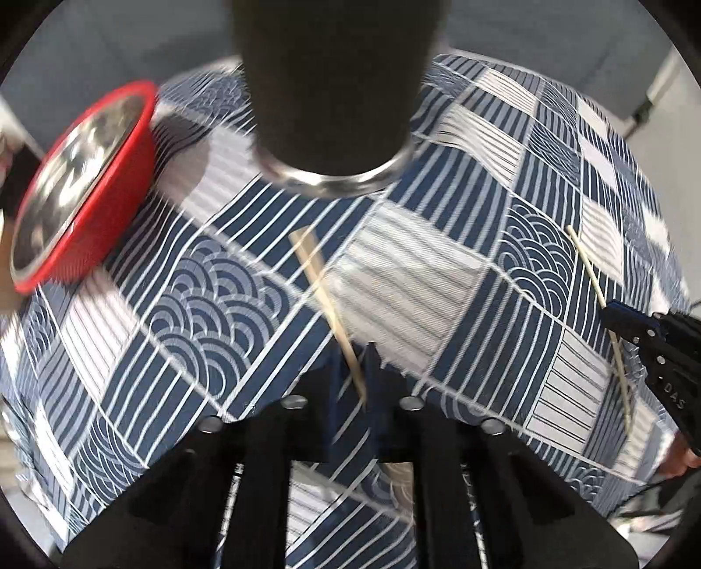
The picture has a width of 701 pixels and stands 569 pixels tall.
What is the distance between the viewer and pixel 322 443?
2.66 inches

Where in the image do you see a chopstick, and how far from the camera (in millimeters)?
(324, 298), 136 millimeters

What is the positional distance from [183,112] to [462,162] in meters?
0.253

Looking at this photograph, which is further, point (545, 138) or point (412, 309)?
point (545, 138)

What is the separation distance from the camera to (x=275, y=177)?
6.10 inches

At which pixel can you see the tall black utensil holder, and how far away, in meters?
(333, 88), 0.092 meters

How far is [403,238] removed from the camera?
0.148 meters

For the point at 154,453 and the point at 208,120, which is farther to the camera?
the point at 208,120

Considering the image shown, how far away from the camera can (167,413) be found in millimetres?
113

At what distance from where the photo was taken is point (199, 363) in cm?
12.3

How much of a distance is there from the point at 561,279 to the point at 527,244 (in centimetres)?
3.8

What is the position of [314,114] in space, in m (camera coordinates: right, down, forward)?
(-0.016, -0.079, 0.107)

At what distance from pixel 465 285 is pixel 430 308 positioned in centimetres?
2.6

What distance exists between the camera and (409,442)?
0.067 meters

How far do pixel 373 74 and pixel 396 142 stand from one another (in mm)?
56

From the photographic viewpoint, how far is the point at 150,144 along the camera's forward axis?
117 mm

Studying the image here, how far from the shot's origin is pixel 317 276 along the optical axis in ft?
0.458

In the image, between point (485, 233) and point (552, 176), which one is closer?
point (485, 233)

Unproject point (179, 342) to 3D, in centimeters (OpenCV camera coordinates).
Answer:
(-9.4, 3.2, 12.5)
